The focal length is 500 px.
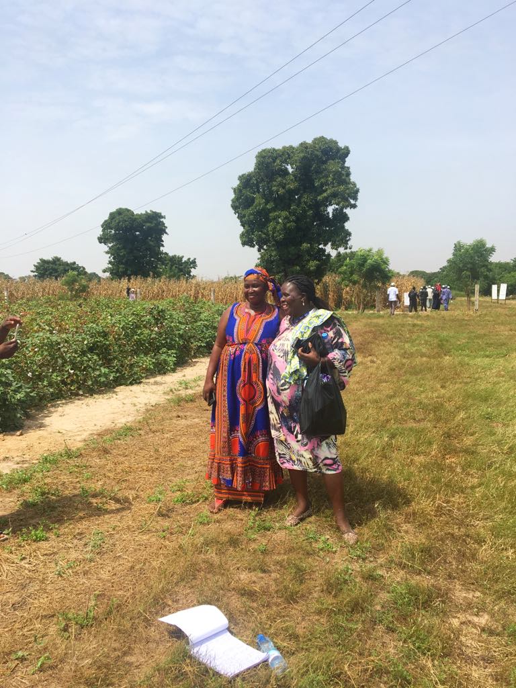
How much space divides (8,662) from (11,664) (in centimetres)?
3

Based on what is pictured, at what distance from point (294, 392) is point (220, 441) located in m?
0.77

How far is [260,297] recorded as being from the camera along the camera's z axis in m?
3.63

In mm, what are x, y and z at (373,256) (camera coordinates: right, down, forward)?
(6127, -4626, 26703)

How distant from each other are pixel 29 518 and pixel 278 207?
25695 mm

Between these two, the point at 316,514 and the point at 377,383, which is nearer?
the point at 316,514

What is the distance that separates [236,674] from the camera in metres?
2.07

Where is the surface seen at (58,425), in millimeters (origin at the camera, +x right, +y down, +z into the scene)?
(-2371, 971, 5977)

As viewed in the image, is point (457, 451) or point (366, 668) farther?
point (457, 451)

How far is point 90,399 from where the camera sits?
23.6 ft

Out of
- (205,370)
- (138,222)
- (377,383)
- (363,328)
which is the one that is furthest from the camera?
(138,222)

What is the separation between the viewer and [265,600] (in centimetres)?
257

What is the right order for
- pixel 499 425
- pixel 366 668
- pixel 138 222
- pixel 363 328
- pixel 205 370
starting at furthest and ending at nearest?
pixel 138 222
pixel 363 328
pixel 205 370
pixel 499 425
pixel 366 668

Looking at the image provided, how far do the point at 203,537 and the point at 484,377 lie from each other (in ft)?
20.6

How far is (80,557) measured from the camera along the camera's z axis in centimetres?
303

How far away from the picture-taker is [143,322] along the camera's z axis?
9453 mm

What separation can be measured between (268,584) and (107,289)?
83.3ft

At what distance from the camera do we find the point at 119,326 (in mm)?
8617

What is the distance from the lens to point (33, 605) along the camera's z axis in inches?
102

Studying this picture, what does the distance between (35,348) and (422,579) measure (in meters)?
6.01

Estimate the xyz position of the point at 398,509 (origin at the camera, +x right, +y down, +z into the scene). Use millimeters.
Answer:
(1000, 1182, 3584)

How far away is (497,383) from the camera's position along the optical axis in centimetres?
752

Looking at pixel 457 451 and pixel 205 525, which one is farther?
pixel 457 451
